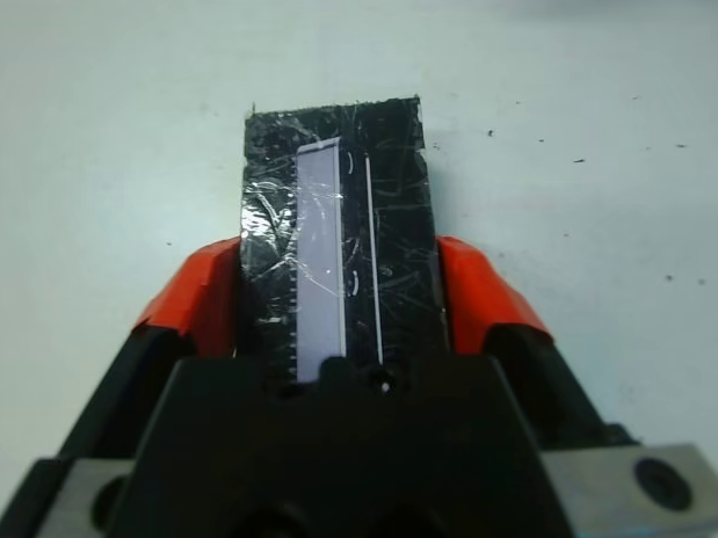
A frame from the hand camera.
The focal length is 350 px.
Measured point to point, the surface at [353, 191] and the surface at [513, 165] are 5.5cm apart.
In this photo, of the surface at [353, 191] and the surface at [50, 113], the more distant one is the surface at [50, 113].
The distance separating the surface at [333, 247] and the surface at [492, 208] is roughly 5.3cm.
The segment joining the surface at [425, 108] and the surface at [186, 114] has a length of 8.6cm.
